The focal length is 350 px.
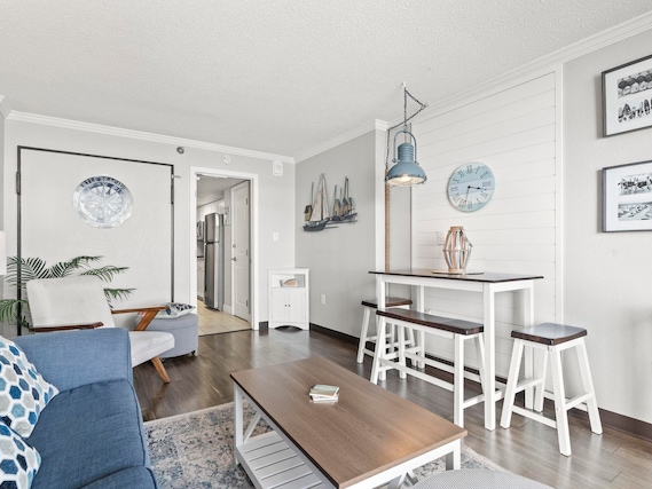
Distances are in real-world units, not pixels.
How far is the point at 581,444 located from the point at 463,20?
2471mm

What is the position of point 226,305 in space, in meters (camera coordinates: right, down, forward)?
(-1.70, 1.03, 5.88)

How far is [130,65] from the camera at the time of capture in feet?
7.95

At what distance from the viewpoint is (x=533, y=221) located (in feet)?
8.21

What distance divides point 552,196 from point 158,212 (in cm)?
385

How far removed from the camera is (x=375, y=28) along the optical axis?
2.05m

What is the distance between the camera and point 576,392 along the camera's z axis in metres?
2.27

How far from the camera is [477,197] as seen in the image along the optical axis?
2.85 metres

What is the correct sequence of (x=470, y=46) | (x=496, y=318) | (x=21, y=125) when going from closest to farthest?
(x=470, y=46) → (x=496, y=318) → (x=21, y=125)

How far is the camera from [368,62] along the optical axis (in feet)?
7.97

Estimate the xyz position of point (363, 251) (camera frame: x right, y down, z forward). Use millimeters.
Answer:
(411, 75, 3802)

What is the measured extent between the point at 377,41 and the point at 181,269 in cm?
323

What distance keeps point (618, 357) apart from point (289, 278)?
143 inches

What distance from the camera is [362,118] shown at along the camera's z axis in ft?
11.6

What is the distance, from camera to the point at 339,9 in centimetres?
189

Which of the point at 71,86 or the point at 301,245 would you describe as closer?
the point at 71,86

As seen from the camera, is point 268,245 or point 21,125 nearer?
point 21,125

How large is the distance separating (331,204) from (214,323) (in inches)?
97.5

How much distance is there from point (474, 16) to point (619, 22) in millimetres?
862

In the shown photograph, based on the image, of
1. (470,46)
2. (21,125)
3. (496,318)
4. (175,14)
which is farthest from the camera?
(21,125)

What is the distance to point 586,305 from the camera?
2252 millimetres

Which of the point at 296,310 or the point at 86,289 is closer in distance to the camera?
the point at 86,289

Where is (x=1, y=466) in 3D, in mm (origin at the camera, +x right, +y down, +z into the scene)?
(-859, 589, 907)
